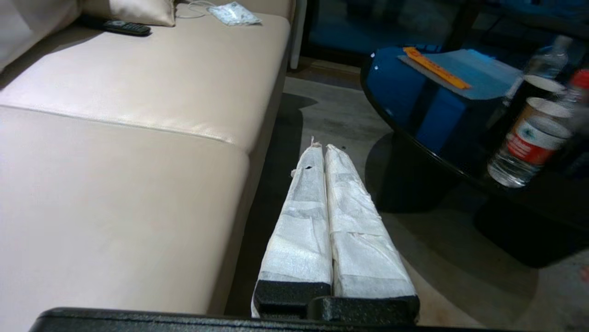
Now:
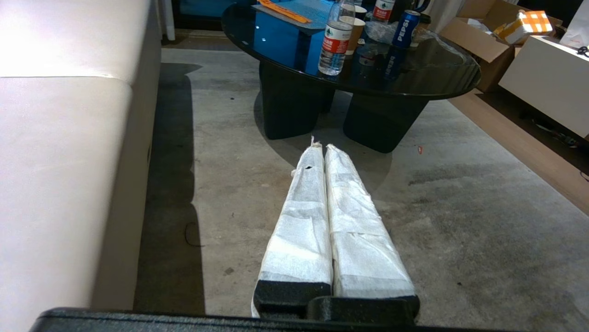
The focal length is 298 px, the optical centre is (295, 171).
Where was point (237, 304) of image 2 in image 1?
out of view
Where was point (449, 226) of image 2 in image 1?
out of view
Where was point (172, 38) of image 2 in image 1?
[294, 66]
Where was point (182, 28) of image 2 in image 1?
[306, 57]
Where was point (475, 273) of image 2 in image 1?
out of view
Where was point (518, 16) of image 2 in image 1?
out of view
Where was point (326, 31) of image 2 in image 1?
[523, 130]
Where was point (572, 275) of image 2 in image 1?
out of view
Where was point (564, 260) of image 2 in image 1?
out of view
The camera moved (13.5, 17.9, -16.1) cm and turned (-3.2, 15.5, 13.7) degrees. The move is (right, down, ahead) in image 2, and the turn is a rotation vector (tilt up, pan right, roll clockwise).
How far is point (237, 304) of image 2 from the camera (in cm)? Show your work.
In image 1: out of view, so can't triangulate
Estimated depth ≈ 75.5 cm
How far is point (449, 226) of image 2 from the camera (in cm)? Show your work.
In image 1: out of view, so can't triangulate
Estimated depth ≈ 106.8 cm
